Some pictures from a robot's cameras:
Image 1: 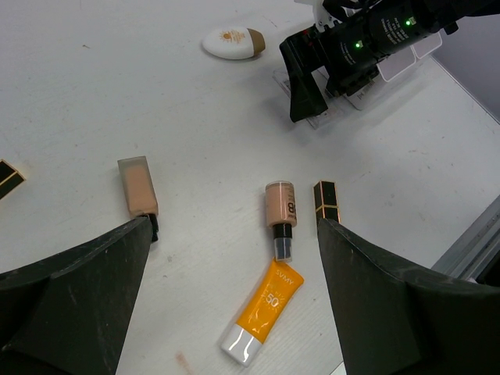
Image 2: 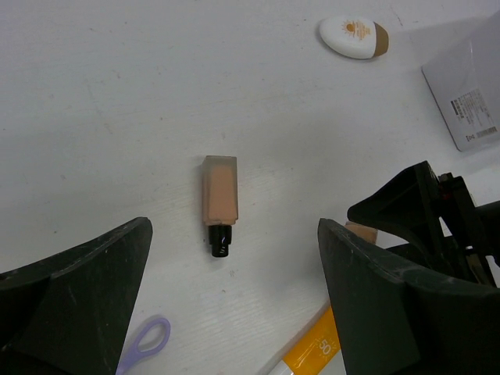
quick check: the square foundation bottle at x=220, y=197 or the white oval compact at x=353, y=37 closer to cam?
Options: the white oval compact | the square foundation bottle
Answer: the square foundation bottle
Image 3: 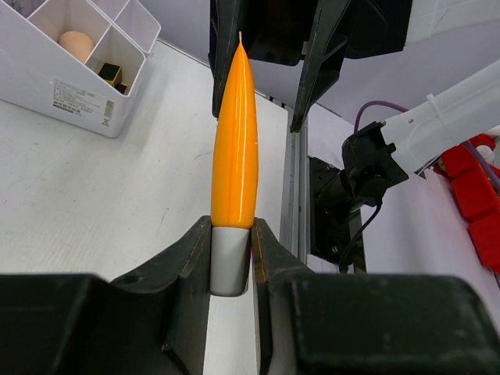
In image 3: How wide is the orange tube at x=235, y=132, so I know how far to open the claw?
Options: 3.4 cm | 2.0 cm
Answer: 2.0 cm
